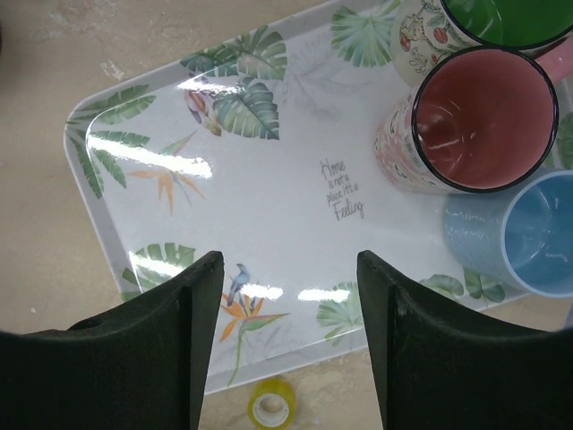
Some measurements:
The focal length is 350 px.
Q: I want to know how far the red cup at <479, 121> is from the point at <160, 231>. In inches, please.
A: 11.8in
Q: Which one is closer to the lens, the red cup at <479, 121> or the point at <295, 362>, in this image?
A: the red cup at <479, 121>
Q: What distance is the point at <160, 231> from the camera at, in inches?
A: 13.6in
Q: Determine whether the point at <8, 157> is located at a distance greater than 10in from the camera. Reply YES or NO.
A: YES
